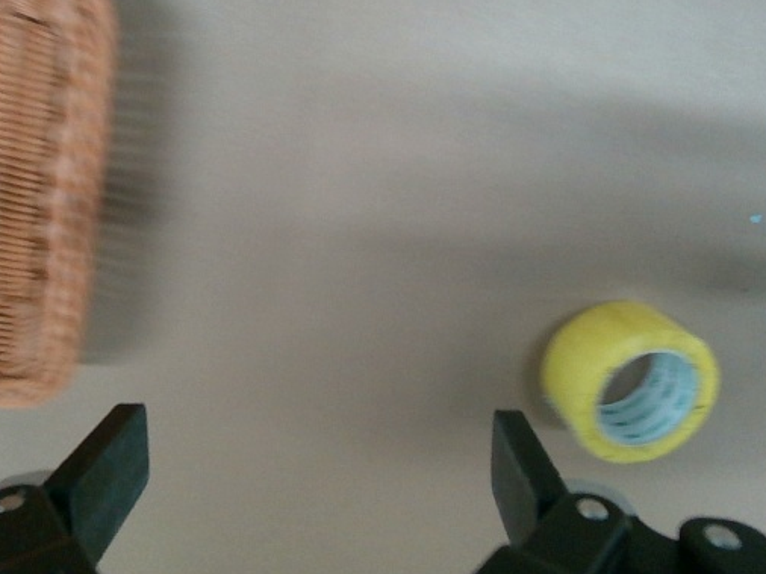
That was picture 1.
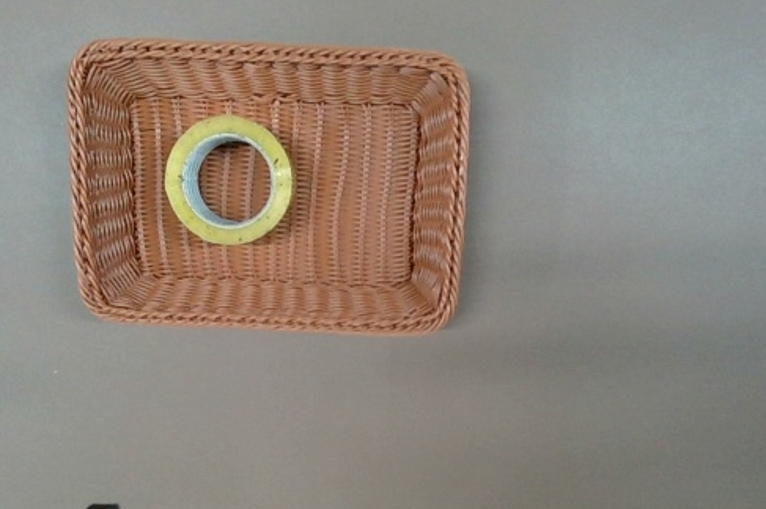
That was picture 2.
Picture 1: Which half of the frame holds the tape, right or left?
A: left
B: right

B

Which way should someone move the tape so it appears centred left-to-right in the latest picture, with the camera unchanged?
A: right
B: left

A

